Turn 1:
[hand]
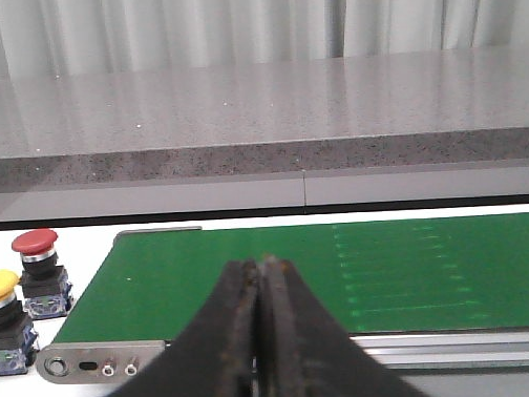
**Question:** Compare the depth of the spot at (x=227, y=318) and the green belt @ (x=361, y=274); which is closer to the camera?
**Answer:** the spot at (x=227, y=318)

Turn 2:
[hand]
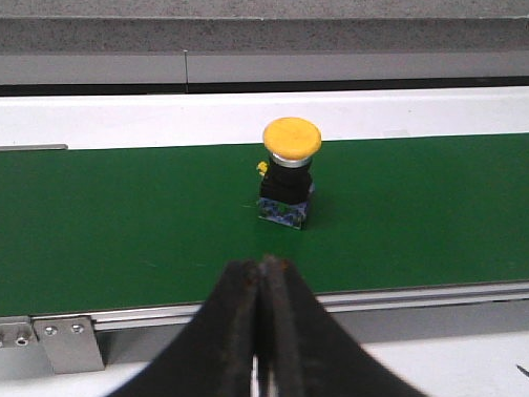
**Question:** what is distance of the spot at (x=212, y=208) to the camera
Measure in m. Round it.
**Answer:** 0.38 m

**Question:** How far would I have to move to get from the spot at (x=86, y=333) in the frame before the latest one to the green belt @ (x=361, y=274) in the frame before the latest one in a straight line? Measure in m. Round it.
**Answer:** 0.18 m

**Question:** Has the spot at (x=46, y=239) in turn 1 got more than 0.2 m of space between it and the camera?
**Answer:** yes

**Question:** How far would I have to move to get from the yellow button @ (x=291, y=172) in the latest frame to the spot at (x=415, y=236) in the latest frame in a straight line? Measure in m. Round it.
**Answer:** 0.11 m

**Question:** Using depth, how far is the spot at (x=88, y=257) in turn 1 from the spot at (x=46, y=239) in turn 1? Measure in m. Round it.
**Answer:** 0.11 m

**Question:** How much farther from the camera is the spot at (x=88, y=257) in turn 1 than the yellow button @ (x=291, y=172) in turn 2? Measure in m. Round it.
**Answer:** 0.21 m

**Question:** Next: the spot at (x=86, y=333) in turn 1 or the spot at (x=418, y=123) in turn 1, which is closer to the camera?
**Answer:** the spot at (x=86, y=333) in turn 1

